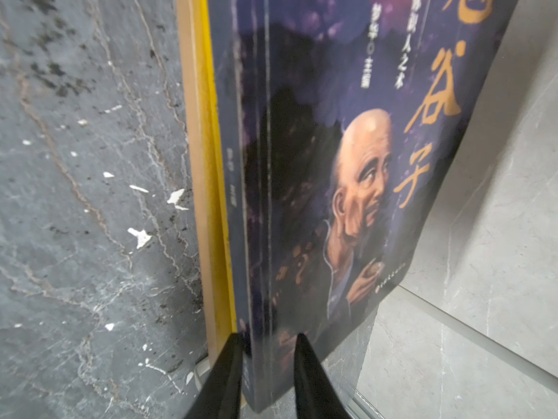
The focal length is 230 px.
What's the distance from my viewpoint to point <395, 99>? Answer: About 0.097m.
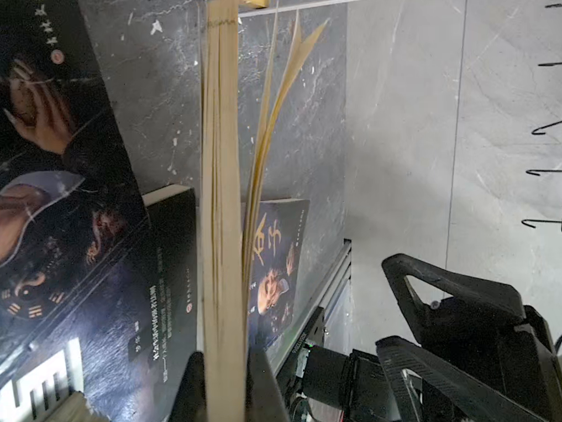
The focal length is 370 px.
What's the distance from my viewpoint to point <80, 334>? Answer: About 0.181m.
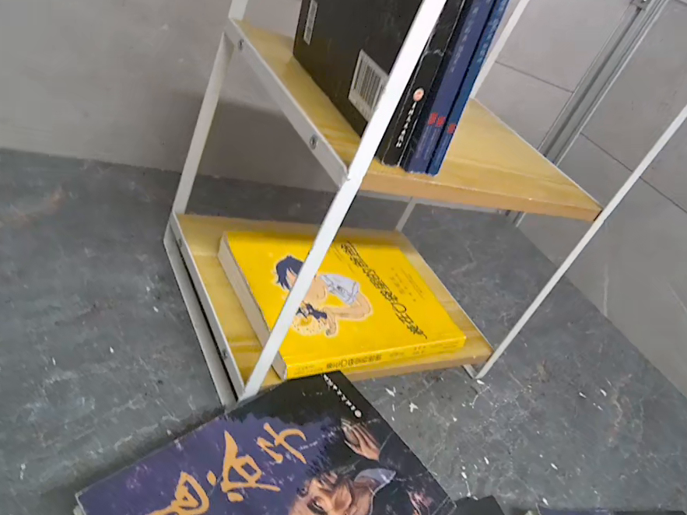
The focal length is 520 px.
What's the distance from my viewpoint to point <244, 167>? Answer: About 0.679m.
